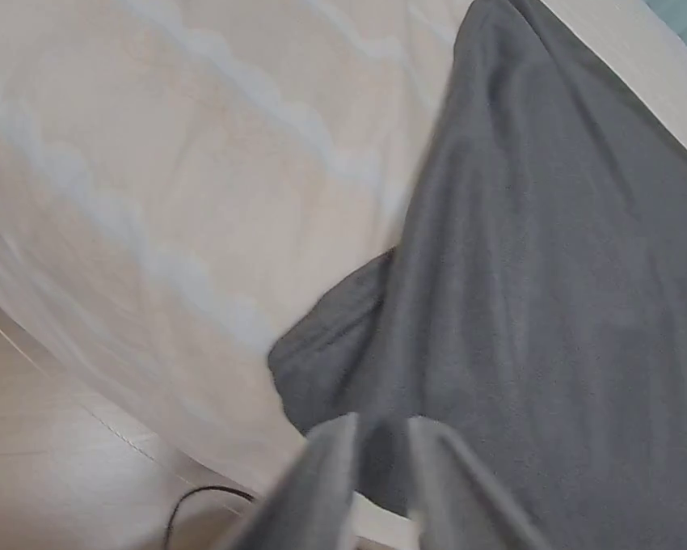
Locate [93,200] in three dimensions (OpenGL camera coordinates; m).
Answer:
(-0.088, 0.024, -0.135)

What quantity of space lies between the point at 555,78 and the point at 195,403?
312 millimetres

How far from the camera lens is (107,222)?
0.137 m

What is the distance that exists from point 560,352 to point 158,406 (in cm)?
20.5

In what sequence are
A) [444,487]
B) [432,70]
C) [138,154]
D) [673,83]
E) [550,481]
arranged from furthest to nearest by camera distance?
[673,83], [432,70], [550,481], [138,154], [444,487]

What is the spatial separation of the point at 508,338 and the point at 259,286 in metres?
0.098

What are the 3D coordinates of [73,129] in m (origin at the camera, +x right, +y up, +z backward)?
(-0.098, 0.049, -0.132)

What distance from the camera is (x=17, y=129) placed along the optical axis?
129mm

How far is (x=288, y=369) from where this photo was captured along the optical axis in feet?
0.459

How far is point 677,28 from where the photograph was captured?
1.145 meters

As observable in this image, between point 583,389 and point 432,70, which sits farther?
point 432,70

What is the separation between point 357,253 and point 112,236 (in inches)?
3.46

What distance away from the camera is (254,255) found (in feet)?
0.472

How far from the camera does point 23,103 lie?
129mm

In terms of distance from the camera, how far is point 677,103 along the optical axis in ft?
1.559

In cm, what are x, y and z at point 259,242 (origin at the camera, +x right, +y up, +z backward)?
(-2.9, 1.1, -14.5)

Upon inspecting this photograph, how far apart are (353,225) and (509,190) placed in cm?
8.6

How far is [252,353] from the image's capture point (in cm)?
14.9

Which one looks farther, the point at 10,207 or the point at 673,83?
the point at 673,83

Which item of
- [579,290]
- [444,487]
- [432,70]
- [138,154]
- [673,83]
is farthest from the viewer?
[673,83]

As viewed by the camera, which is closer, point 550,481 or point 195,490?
point 550,481

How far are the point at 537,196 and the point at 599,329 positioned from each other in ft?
0.241

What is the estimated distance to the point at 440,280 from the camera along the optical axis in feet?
0.521
